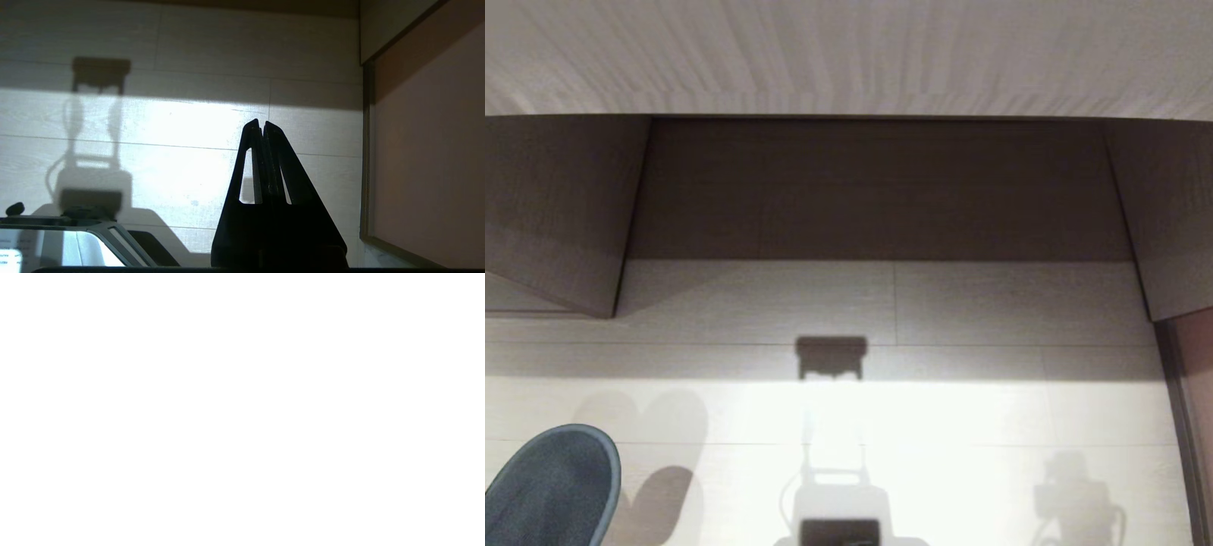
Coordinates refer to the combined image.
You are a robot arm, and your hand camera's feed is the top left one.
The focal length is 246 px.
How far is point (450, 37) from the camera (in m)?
0.403
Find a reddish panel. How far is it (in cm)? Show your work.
Position in the image: (428, 151)
Endpoints: (427, 19), (427, 258)
Apparent size = 258 − 19 = 239 px
True size ≈ 43.3 cm
Distance from the camera = focal length × true size ÷ apparent size = 246 × 43.3 ÷ 239 = 44.6 cm
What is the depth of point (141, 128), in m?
0.624
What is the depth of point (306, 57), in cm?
66.7
